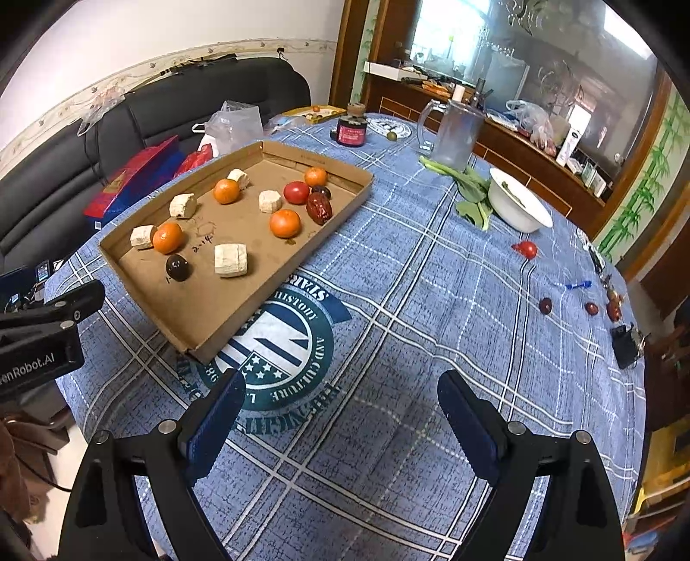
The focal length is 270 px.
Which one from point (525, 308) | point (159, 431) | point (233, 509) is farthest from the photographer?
point (525, 308)

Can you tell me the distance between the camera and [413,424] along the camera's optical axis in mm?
188

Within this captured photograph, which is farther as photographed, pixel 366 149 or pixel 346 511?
pixel 366 149

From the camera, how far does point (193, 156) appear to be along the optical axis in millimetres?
621

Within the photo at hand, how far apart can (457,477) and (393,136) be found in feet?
2.01

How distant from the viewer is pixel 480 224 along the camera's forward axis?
366 millimetres

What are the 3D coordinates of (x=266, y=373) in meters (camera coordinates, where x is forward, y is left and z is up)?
(0.198, 0.059, -0.060)

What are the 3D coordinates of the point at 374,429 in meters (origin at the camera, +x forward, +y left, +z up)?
(0.182, -0.026, -0.100)

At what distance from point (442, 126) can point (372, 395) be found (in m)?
0.49

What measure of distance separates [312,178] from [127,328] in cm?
29.0

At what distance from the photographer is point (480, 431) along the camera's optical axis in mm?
67

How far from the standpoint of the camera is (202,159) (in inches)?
25.62

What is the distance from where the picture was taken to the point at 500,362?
232 mm

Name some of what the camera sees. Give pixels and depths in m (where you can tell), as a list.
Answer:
- dark jar [351, 130]: 0.431 m
- loose tomato [526, 249]: 0.333 m
- dark round fruit [177, 266]: 0.217 m
- red tomato [295, 192]: 0.303 m
- shallow cardboard tray [142, 298]
- clear pitcher [455, 134]

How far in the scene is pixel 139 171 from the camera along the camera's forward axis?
51.1cm

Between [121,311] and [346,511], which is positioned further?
[121,311]

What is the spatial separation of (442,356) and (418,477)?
0.11 meters

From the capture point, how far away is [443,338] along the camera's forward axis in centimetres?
23.9
